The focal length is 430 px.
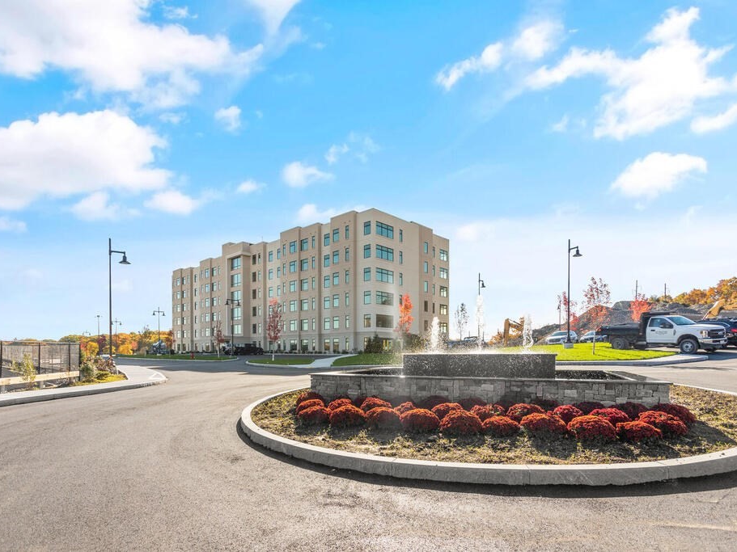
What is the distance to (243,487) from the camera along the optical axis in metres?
5.82

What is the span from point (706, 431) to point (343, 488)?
640cm

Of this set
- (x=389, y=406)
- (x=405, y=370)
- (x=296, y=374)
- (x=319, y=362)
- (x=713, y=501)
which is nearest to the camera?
(x=713, y=501)

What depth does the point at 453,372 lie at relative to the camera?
11.0 meters

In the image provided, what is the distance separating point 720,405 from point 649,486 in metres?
5.48

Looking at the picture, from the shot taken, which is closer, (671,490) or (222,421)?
(671,490)

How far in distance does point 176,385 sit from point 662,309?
78295 millimetres

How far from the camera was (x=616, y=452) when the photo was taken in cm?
628

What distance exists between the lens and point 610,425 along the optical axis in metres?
6.75

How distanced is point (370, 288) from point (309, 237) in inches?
559

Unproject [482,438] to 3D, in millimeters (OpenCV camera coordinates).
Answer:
(1961, 2795, 7257)

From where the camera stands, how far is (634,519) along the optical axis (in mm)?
4560

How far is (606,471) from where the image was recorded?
18.0 feet

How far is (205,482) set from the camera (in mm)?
6087

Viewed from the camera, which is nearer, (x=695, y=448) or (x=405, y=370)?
(x=695, y=448)

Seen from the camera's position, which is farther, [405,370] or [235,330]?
[235,330]

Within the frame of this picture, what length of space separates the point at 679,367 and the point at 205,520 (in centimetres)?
2279

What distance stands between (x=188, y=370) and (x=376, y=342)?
20.6m

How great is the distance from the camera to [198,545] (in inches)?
167

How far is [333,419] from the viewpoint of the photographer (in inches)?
329

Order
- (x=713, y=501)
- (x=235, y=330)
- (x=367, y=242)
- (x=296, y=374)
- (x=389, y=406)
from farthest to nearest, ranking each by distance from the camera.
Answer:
(x=235, y=330), (x=367, y=242), (x=296, y=374), (x=389, y=406), (x=713, y=501)

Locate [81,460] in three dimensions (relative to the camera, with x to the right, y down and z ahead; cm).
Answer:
(-487, 314, 736)

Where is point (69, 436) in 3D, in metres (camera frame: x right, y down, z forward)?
(-6.32, 3.41, 9.18)
